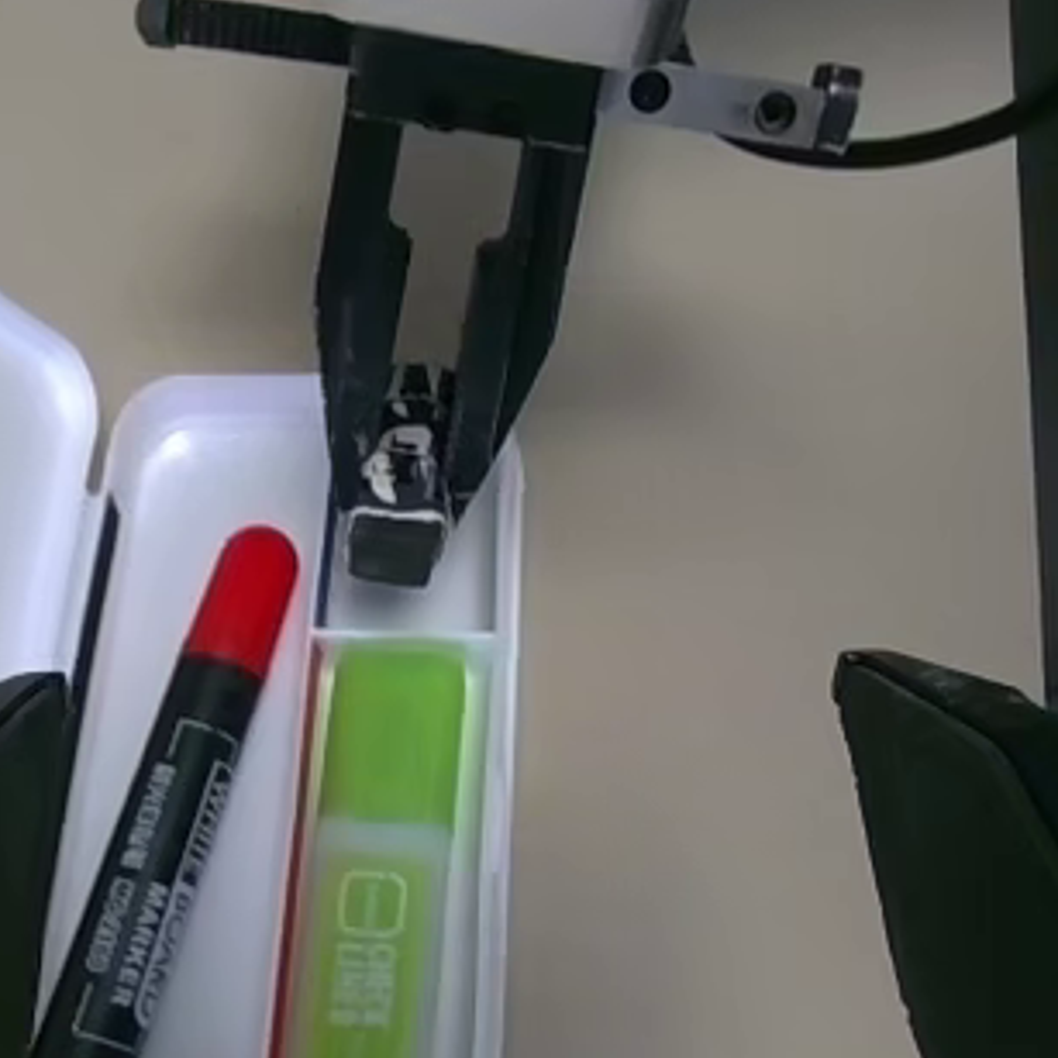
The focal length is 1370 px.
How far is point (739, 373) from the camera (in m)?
0.298
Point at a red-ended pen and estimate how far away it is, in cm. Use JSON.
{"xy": [129, 935], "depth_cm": 24.0}
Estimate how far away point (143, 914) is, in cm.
24.1
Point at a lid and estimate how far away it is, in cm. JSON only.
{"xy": [398, 694], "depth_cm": 26.1}
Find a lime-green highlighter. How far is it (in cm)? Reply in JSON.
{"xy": [380, 839], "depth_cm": 24.8}
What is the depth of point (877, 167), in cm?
31.9
